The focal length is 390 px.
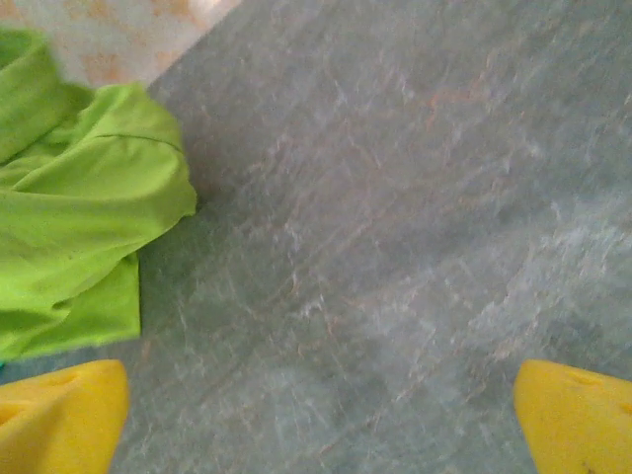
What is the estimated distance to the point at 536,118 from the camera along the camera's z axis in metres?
0.245

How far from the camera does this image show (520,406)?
91 millimetres

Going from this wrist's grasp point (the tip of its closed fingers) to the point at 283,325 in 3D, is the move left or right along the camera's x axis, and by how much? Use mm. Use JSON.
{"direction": "left", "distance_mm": 30}

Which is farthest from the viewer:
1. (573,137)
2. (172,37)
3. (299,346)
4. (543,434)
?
(172,37)

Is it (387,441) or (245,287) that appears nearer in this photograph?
(387,441)

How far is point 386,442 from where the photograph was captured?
0.248 metres

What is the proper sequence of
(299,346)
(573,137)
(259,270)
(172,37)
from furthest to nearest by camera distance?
1. (172,37)
2. (259,270)
3. (299,346)
4. (573,137)

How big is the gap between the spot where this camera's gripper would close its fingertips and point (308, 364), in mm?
208

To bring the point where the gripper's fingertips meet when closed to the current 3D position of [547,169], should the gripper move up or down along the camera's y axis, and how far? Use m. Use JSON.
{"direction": "up", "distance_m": 0.075}

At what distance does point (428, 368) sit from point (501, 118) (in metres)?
0.172

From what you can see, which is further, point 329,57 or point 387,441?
point 329,57

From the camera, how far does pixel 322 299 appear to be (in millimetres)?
298

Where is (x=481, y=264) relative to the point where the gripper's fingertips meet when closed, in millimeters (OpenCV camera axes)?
(101, -16, 150)

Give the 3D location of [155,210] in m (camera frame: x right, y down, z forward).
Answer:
(-0.122, -0.017, 0.285)

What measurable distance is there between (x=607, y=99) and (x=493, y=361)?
17.0cm

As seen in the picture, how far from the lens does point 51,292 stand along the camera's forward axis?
11.46 inches

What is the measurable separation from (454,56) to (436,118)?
49 millimetres

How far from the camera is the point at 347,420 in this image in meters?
0.266

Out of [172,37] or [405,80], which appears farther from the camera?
[172,37]

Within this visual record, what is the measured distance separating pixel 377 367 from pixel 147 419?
248mm

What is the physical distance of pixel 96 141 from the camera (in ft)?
0.895

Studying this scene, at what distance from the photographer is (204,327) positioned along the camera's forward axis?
1.173ft

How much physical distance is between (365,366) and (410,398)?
0.118ft

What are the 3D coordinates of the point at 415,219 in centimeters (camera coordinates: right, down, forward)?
(6.7, -1.0, 27.3)

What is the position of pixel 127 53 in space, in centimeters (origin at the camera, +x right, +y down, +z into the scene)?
(-25.7, -24.1, 51.1)

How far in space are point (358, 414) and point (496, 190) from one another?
0.576 ft

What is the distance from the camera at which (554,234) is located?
22.5 centimetres
